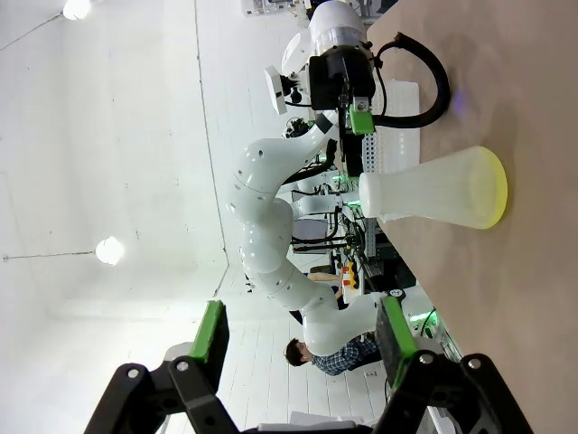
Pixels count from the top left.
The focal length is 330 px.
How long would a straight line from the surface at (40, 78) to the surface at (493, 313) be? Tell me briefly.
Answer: The estimated distance from the surface at (493, 313) to the surface at (40, 78) is 490.7 cm.
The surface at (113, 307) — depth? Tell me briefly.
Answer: In camera coordinates, the surface at (113, 307) has a depth of 370.6 cm.
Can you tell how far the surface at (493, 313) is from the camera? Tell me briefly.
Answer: The distance from the camera to the surface at (493, 313) is 36.4 cm.
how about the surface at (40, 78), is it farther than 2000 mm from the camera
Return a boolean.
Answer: True
